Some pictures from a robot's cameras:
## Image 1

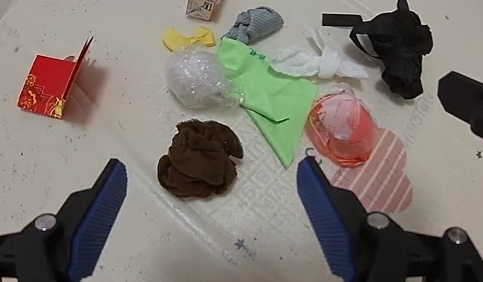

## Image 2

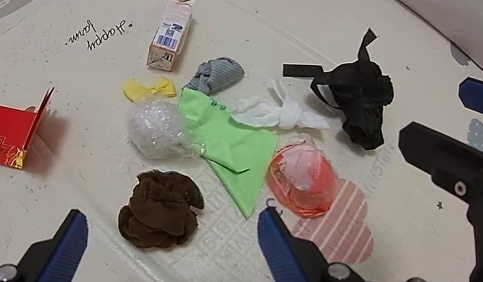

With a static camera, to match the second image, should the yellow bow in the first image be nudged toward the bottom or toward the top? toward the bottom
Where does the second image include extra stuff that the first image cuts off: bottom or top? top
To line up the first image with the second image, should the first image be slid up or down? down
